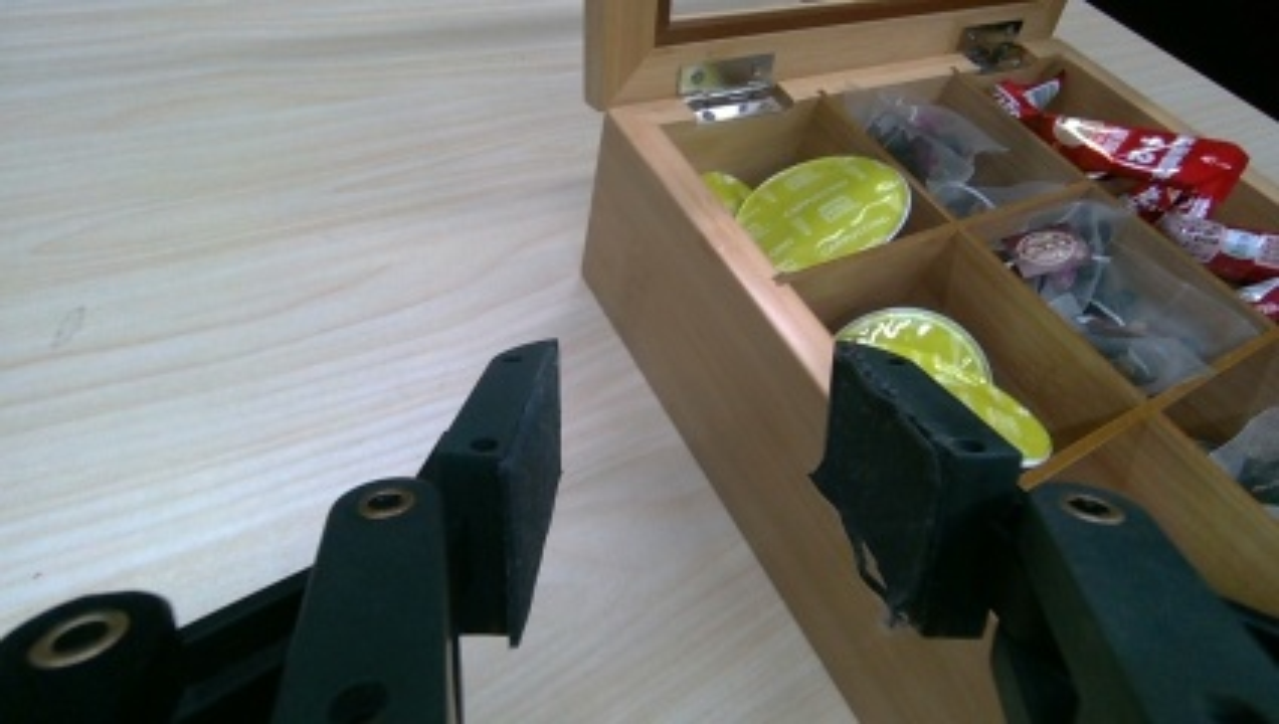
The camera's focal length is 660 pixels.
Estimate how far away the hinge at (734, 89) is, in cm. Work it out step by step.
Real size: about 1.9 cm
Opposite edges: (730, 58), (738, 115)
Size in the image = sqrt((738 - 730)^2 + (115 - 58)^2) = 58 px
Distance = focal length * real size / size in the image = 660 * 1.9 / 58 = 21.6 cm
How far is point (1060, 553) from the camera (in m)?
0.062
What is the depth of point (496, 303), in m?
0.243
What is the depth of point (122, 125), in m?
0.267
